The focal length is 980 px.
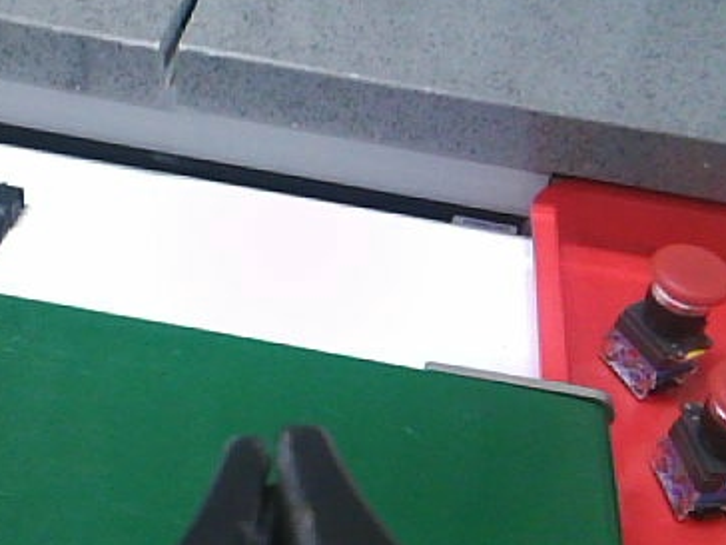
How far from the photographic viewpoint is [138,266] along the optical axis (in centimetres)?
52.9

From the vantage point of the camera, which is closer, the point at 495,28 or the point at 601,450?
the point at 601,450

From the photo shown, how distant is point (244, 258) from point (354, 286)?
0.207 ft

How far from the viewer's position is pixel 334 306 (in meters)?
0.531

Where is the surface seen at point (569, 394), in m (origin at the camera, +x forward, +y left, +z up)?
(0.420, -0.085, -0.050)

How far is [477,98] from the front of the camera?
520mm

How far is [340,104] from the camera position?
52.9 centimetres

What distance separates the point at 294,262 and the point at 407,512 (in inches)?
8.31

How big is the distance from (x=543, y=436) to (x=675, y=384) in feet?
0.445

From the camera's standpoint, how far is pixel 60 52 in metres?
0.520

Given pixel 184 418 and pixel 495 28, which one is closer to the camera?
pixel 184 418

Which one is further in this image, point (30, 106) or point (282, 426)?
point (30, 106)

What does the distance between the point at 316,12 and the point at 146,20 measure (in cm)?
9.7

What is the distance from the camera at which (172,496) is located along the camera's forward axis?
355 mm

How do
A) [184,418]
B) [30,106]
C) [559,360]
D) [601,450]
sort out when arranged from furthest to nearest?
[30,106] → [559,360] → [601,450] → [184,418]

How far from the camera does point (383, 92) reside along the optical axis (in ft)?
1.709

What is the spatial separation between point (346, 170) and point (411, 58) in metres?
0.079

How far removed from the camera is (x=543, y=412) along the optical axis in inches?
16.18

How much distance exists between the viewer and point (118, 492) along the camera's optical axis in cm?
35.2

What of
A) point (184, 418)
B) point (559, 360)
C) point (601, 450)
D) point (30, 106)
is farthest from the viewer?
point (30, 106)

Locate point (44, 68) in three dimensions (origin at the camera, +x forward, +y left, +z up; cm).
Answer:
(52.9, 17.6, 11.3)

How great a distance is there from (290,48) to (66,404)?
9.54 inches

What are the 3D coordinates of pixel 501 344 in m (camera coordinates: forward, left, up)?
(0.532, -0.073, -0.038)
